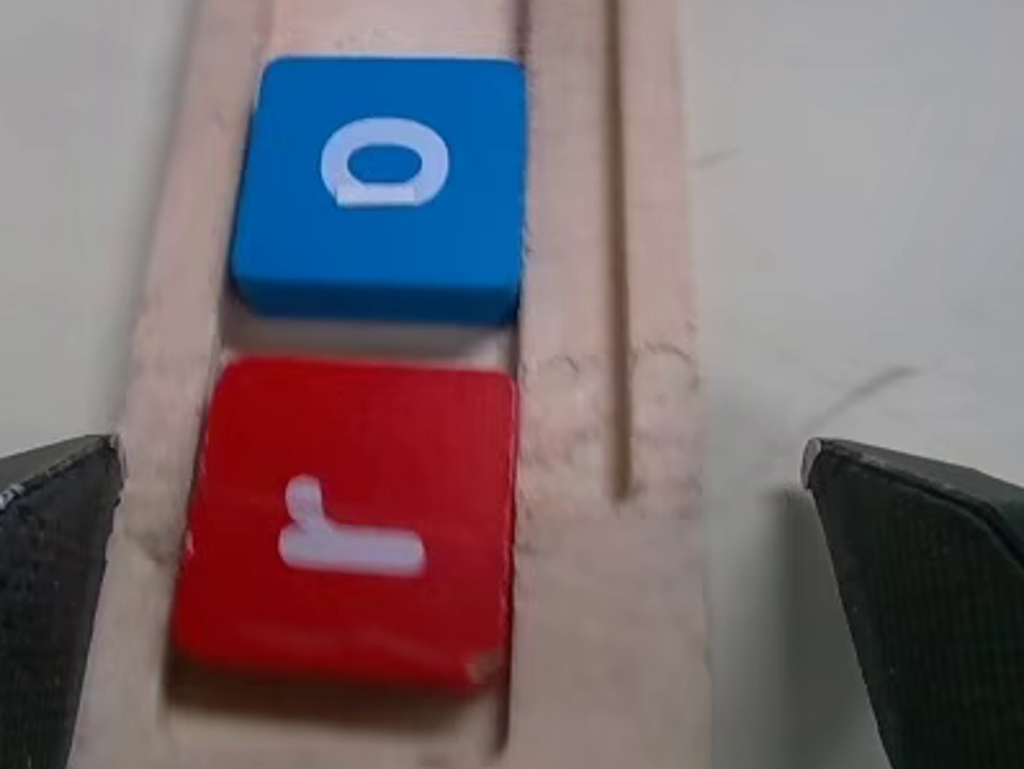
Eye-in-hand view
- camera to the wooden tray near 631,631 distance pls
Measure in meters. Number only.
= 0.096
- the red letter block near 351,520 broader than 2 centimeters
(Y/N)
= Y
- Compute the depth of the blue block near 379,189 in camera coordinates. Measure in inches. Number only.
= 4.4
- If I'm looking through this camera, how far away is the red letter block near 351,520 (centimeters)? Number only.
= 9.7
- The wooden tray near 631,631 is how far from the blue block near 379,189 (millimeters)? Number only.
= 53
